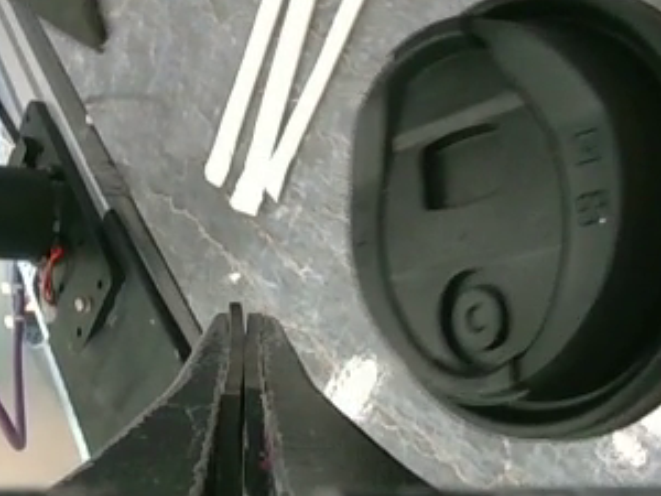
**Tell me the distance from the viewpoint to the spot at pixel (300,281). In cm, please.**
Looks like 37.9 cm.

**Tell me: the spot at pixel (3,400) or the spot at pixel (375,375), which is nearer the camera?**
The spot at pixel (375,375) is nearer.

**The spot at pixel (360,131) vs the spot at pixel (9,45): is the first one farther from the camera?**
no

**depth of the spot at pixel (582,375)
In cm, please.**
Approximately 15.2 cm.

